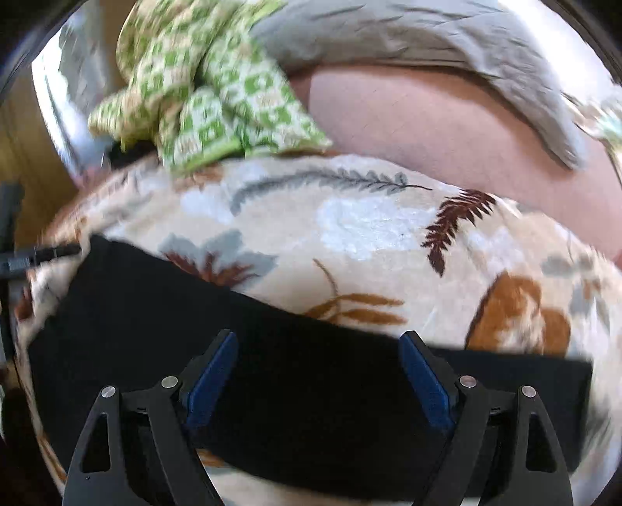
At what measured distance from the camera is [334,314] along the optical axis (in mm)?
192

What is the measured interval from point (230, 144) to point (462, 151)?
35.0cm

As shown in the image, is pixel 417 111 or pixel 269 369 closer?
pixel 269 369

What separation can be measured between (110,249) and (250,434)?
311mm

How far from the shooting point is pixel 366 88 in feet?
0.941

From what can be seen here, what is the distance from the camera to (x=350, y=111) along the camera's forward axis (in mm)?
320

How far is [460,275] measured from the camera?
0.201 metres

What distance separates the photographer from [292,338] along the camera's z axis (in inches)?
6.98

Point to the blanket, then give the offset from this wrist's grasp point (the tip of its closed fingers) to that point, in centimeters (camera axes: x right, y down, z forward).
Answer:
(369,226), offset (5.6, -8.2, 11.9)

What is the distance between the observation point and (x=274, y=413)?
144mm

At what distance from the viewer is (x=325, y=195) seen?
0.923ft

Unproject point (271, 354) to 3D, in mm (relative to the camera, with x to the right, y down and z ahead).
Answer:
(-34, 64, 170)

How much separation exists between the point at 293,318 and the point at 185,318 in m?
0.100

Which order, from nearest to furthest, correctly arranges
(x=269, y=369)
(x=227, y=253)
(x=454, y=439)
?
1. (x=454, y=439)
2. (x=269, y=369)
3. (x=227, y=253)

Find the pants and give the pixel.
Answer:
(311, 370)

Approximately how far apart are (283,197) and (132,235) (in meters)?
0.227

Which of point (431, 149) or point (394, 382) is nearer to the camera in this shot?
point (394, 382)

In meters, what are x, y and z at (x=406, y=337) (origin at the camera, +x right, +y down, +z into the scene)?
(0.041, 0.032, 0.102)

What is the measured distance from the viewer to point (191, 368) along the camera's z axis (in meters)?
0.076
